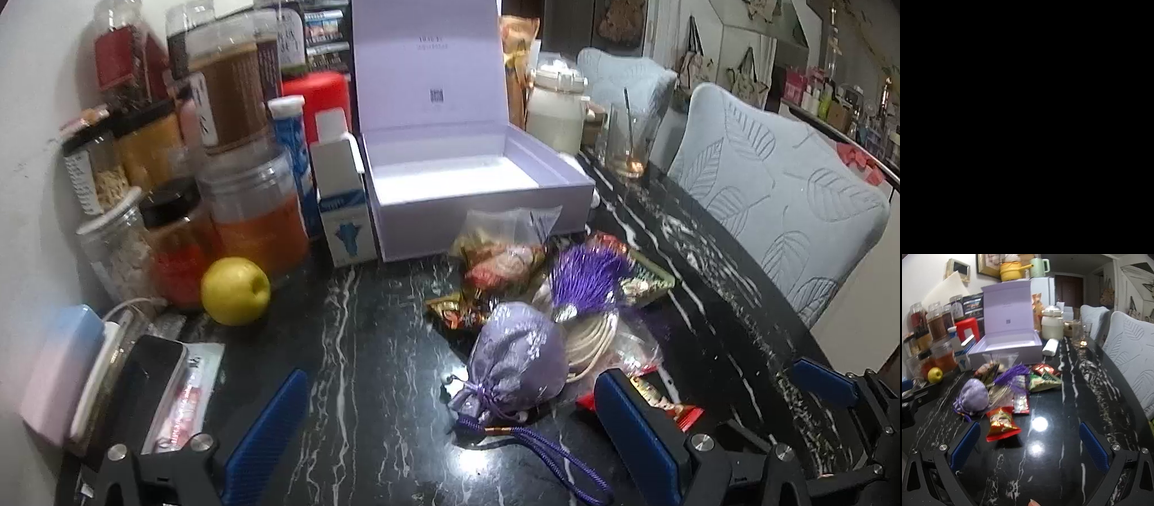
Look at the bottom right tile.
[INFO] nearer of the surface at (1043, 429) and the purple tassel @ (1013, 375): surface at (1043, 429)
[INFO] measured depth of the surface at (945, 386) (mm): 297
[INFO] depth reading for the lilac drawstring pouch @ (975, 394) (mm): 204
